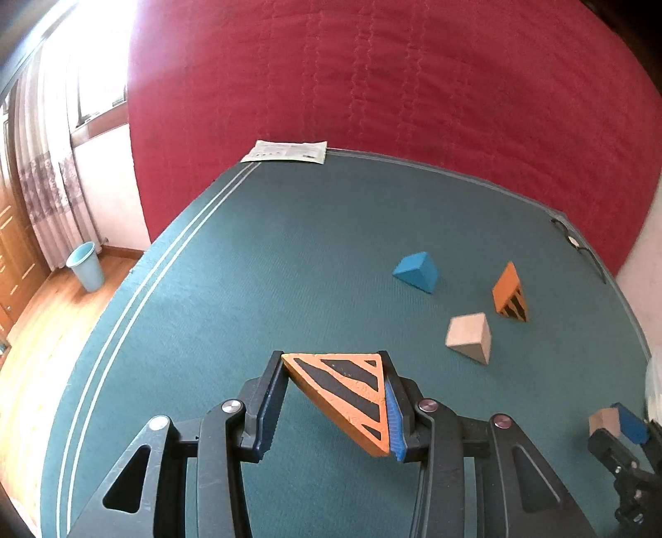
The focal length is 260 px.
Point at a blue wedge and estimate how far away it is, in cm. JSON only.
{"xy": [416, 272], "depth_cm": 20.1}
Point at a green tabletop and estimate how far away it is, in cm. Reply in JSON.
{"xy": [289, 256], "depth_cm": 22.5}
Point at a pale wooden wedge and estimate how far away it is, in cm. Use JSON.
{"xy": [470, 338], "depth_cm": 16.0}
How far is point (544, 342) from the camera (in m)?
0.176
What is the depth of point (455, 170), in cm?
46.8
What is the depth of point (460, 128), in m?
0.405
